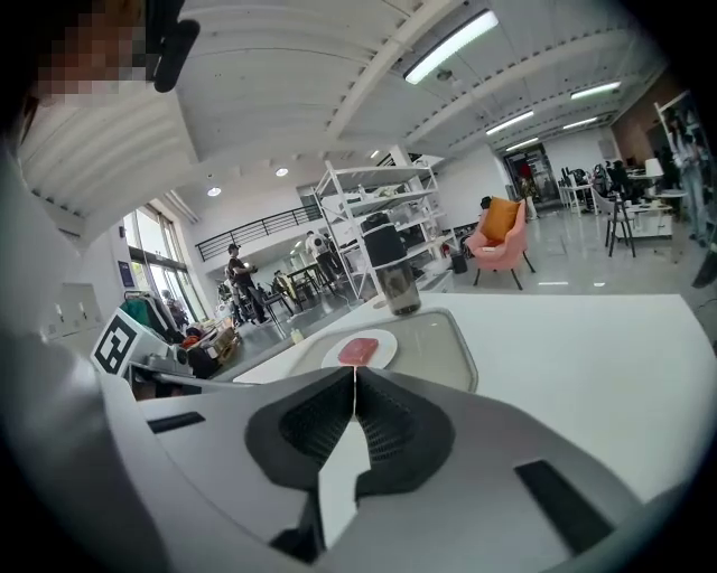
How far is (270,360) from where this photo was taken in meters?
0.453

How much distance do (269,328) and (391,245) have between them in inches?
121.34

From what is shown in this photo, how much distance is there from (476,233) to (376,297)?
2.008m

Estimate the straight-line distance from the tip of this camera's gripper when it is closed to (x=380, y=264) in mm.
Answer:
307

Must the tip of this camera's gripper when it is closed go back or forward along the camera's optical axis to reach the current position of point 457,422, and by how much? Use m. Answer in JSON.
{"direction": "back", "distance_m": 0.061}

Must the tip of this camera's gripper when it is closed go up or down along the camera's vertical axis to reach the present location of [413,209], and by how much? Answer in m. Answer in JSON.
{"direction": "up", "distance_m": 1.128}

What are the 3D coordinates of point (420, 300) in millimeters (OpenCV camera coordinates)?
(161, 42, 418)

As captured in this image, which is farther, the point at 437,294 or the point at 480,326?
the point at 437,294

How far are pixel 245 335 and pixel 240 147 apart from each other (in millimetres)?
3195

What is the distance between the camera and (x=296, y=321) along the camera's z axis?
2.643 metres

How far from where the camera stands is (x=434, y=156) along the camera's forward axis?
3.693 metres

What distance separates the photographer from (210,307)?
441.2 centimetres

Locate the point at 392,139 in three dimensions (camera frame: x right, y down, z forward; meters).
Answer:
(0.705, -2.934, 2.772)

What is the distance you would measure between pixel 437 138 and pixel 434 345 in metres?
4.863

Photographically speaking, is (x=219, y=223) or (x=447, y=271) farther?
(x=219, y=223)

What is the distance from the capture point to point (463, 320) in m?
0.295

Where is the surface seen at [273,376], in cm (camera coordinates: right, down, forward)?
(-20.7, 22.9, 36.3)

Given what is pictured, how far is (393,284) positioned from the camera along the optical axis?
39.8 centimetres

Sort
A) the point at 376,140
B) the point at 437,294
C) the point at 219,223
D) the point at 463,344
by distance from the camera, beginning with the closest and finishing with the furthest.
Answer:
1. the point at 463,344
2. the point at 437,294
3. the point at 376,140
4. the point at 219,223

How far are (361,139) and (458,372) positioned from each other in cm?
351.6

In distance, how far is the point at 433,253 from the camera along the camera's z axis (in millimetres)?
3200

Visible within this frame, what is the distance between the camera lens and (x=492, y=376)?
0.165 m

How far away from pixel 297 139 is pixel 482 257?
115.88 inches

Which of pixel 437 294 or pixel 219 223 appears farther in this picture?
pixel 219 223

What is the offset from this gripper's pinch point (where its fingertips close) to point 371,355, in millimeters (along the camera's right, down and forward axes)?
(32, 78, 191)

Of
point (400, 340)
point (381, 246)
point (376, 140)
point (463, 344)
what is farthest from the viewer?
point (376, 140)

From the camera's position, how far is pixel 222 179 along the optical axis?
4056 mm
